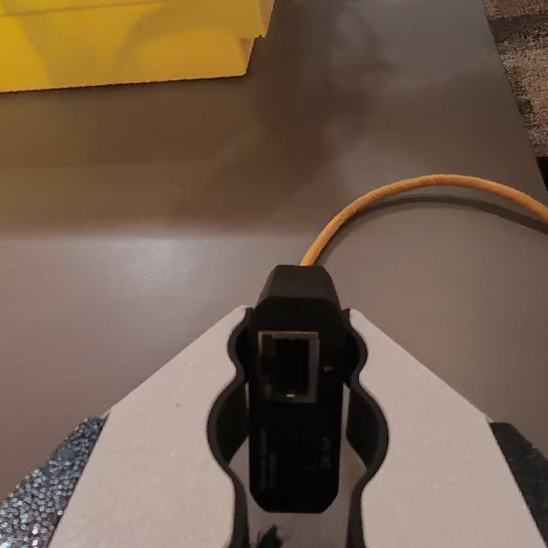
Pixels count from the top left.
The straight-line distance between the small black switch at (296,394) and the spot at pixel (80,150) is 28.8 centimetres.
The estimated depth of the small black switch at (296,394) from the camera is 11.4 centimetres.
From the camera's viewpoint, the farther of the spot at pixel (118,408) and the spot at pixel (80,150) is the spot at pixel (80,150).
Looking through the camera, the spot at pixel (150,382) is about 10.3 centimetres away.
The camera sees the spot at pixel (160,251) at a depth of 28.6 centimetres.
